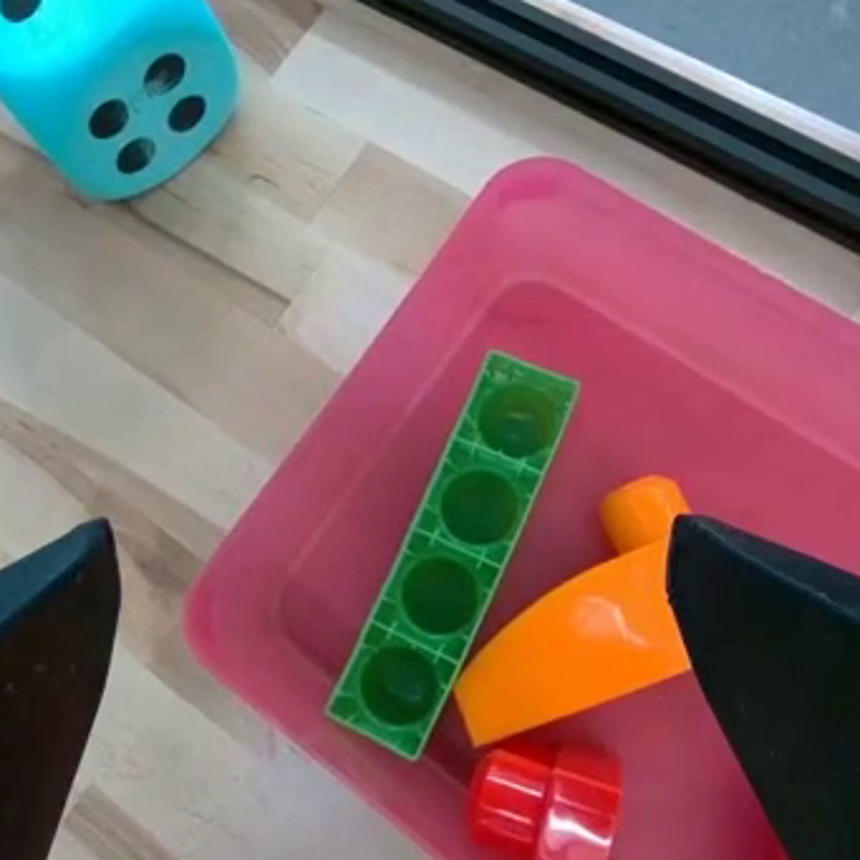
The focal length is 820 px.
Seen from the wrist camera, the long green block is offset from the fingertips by 2.5 cm right.
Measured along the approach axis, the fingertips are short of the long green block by 13.0 cm.
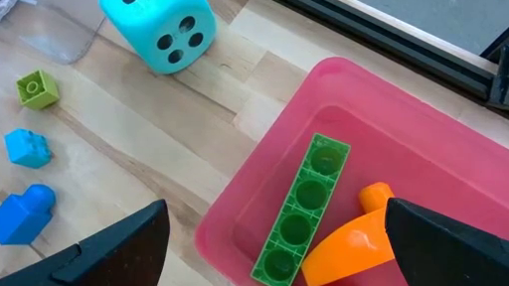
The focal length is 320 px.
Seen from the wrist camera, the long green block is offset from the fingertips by 2.6 cm right.
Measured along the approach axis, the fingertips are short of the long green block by 13.0 cm.
